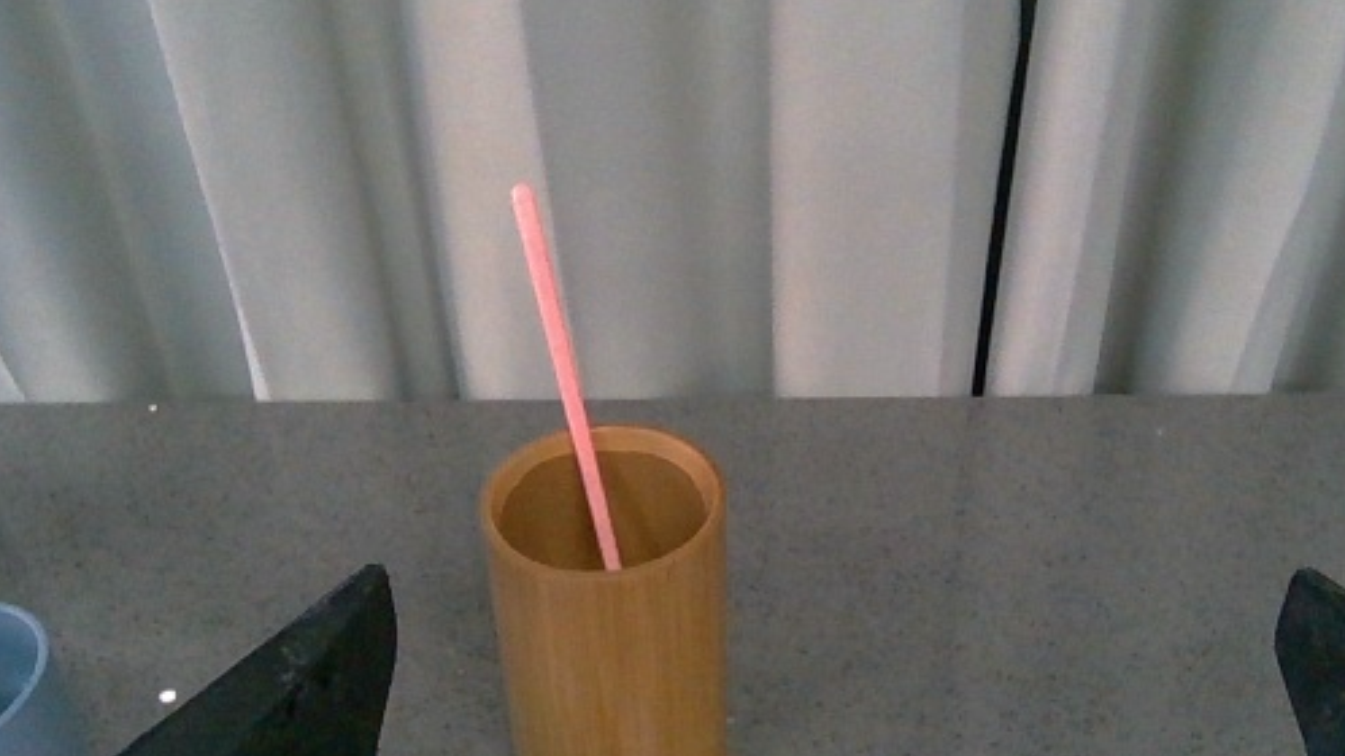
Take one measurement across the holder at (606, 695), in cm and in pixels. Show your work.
True size ≈ 7.6 cm
Edges: (498, 634), (725, 634)
Apparent size = 725 - 498 = 227 px
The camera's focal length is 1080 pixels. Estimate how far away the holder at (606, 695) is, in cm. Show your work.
Depth = focal length · true size / apparent size = 1080 · 7.6 / 227 = 36.2 cm
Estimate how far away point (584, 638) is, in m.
0.335
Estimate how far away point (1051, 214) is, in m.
0.587
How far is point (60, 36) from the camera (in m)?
0.587
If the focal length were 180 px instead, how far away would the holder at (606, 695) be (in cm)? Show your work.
Depth = focal length · true size / apparent size = 180 · 7.6 / 227 = 6.0 cm
